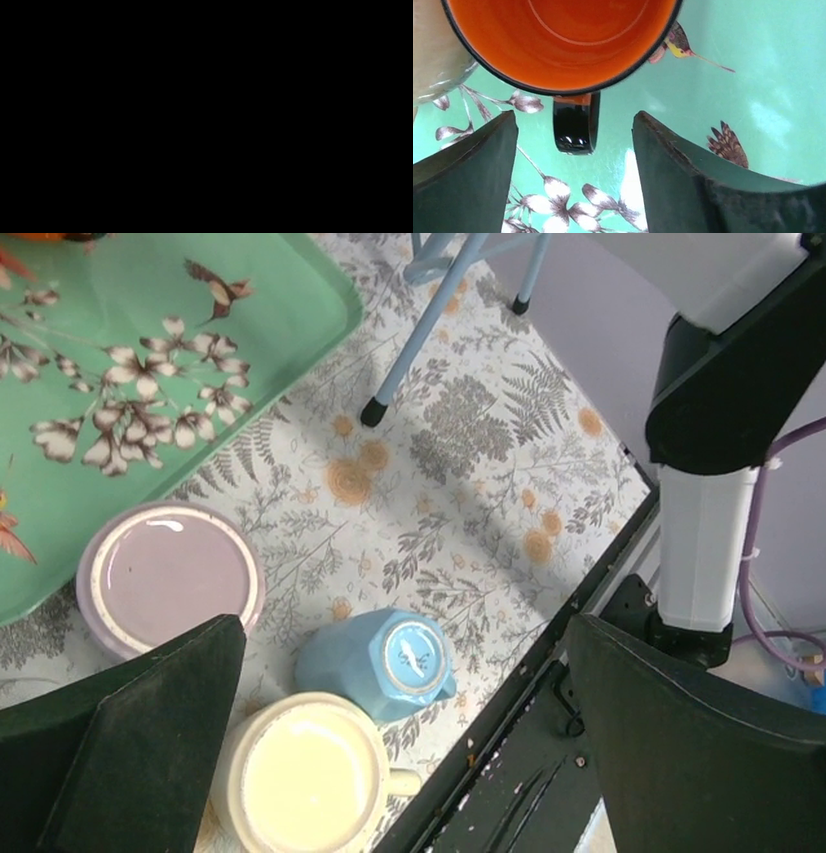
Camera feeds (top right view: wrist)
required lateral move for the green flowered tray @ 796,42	right
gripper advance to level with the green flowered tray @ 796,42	47 mm
